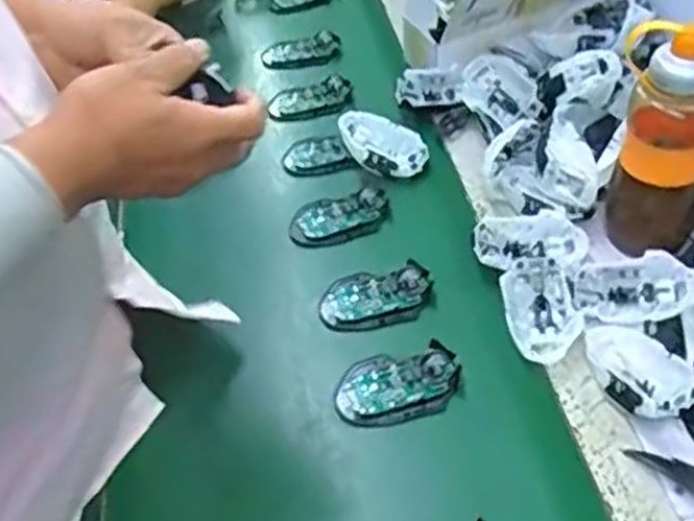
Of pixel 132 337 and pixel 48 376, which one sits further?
pixel 132 337

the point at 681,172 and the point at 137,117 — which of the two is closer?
the point at 137,117

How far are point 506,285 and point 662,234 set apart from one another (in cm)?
17.5

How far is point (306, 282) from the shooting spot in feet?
2.709

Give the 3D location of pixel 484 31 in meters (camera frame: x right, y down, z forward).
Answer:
(0.179, -0.296, 1.001)

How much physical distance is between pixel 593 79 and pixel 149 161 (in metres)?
0.593

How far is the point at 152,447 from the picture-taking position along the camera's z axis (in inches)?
27.85

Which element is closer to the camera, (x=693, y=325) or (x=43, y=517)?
(x=43, y=517)

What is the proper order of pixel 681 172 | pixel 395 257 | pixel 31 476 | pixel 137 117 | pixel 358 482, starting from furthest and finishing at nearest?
pixel 395 257 → pixel 681 172 → pixel 358 482 → pixel 31 476 → pixel 137 117

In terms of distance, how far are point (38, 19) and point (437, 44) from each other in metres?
0.540

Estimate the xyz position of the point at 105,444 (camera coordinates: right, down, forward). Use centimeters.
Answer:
(-20.8, 15.9, 67.6)

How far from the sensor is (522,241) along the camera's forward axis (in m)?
0.810

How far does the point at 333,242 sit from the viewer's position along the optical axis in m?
0.869

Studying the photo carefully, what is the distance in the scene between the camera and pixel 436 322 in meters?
0.771

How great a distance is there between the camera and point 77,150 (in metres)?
0.460

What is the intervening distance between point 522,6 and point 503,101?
0.473ft

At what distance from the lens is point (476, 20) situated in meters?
0.974

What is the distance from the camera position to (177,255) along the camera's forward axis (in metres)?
0.973

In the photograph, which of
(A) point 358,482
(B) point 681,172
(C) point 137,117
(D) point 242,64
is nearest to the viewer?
(C) point 137,117

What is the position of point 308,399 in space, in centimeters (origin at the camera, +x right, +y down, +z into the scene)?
(-3.5, 12.8, 71.8)

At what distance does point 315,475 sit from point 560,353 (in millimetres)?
250

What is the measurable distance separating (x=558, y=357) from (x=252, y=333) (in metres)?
0.298

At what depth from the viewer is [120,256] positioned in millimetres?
751
